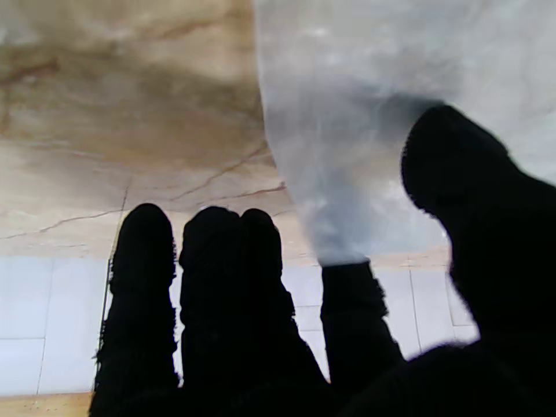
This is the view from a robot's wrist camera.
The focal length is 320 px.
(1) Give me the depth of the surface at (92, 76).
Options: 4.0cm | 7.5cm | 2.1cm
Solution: 7.5cm
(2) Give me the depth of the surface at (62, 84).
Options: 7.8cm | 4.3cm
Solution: 7.8cm
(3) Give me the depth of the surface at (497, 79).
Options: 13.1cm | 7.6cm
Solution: 7.6cm
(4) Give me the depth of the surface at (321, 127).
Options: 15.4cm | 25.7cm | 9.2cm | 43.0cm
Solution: 9.2cm
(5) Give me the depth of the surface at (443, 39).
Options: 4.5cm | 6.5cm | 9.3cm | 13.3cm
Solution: 6.5cm
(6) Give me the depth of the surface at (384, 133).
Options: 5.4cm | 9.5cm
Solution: 9.5cm
